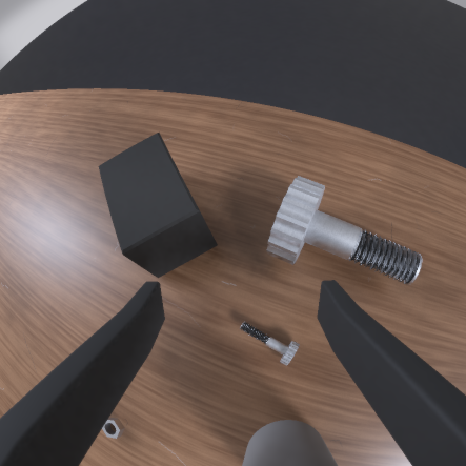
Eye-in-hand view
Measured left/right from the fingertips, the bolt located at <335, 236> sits 4.9 cm to the right.
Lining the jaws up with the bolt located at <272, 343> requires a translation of 1.7 cm to the right and 3.4 cm down.
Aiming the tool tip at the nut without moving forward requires 8.7 cm to the left and 9.8 cm down.
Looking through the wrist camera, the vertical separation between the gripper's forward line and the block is 3.8 cm up.
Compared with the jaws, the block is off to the left.
